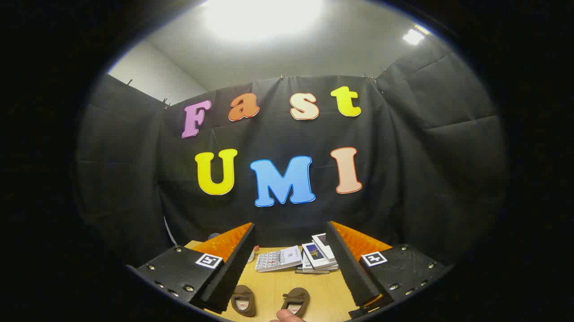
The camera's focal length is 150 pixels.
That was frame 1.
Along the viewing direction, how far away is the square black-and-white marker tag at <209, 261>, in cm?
~6.4 cm
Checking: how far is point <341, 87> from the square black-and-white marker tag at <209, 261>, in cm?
~118.7 cm
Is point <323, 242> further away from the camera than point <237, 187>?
No
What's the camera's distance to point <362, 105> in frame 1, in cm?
~84.3 cm
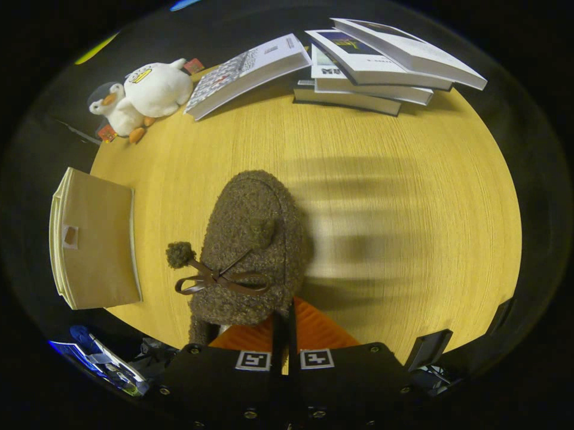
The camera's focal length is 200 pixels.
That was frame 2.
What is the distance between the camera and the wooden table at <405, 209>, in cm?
~20.9 cm
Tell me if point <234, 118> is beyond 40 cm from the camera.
No
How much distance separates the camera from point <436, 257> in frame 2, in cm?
~18.7 cm
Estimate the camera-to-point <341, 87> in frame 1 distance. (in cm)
~88.6 cm
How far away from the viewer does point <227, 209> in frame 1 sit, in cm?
~83.0 cm
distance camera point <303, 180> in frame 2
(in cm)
~24.5 cm
